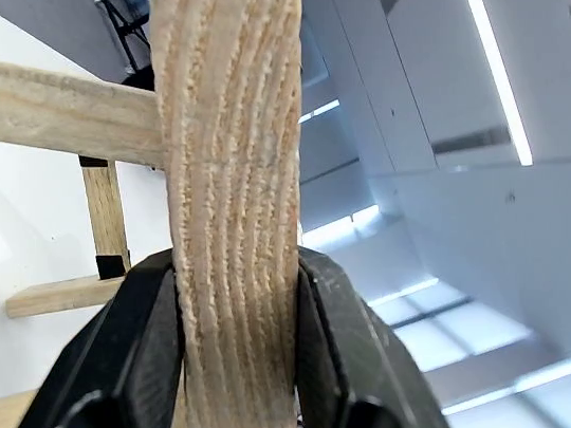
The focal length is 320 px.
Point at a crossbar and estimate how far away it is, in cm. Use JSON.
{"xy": [14, 100], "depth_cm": 8.4}
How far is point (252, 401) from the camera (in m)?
0.080
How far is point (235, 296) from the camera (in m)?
0.074
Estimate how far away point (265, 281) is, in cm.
7.5
